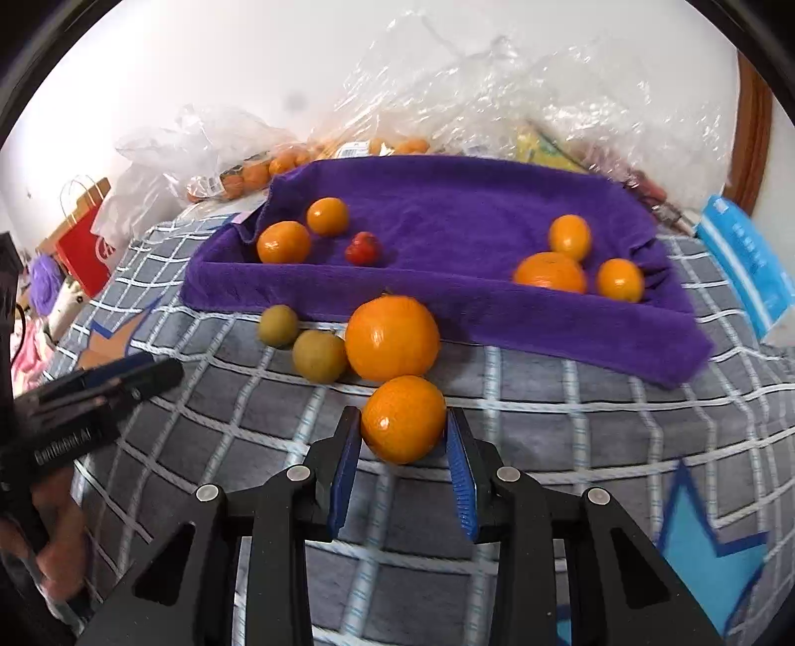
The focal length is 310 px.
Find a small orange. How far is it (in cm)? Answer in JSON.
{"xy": [403, 418], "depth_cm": 10.6}
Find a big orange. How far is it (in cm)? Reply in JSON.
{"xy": [392, 337], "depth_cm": 12.9}
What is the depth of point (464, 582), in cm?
8.6
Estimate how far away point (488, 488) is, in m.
0.073
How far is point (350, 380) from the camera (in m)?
0.153
